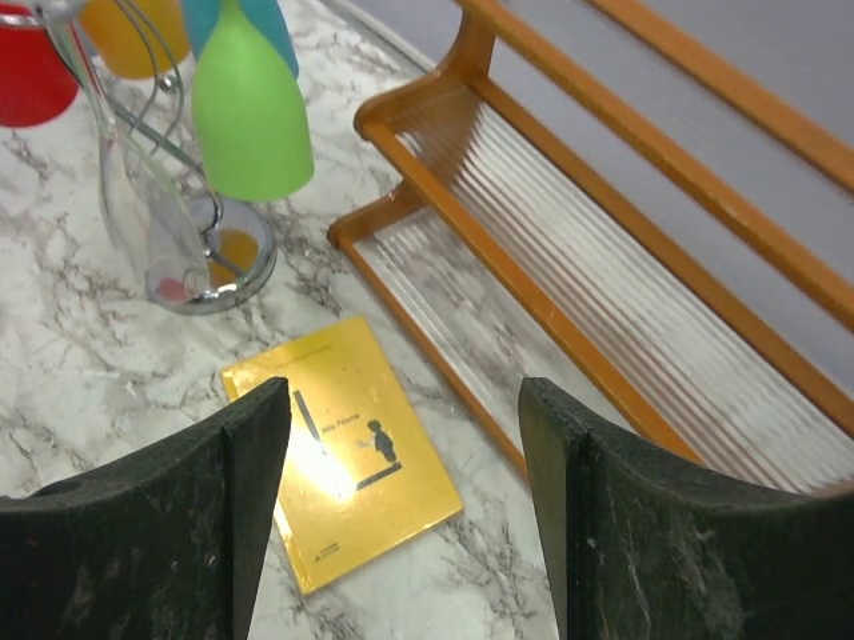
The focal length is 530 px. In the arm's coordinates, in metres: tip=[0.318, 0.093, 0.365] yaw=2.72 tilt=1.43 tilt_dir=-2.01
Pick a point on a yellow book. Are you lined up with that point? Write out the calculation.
Yellow book: at (366, 483)
Where the gripper would land if it went straight down: (379, 554)
Error right in the picture ≈ -0.014 m
Error up in the picture ≈ 0.057 m
Picture right, in the arm's axes = (cos(yaw), sin(yaw)) = (cos(2.72), sin(2.72)) = (-0.912, 0.409)
Picture up, in the arm's axes = (-sin(yaw), cos(yaw)) = (-0.409, -0.912)
Move = error right × picture right + error up × picture up = -0.014 × (-0.912, 0.409) + 0.057 × (-0.409, -0.912) = (-0.011, -0.058) m
Goal = tip + move = (0.318, 0.093) + (-0.011, -0.058) = (0.307, 0.035) m
Length of the move = √((-0.011)² + (-0.058)²) = 0.059 m
Lined up (within 0.02 m)? 0.059 ≥ 0.02, so no
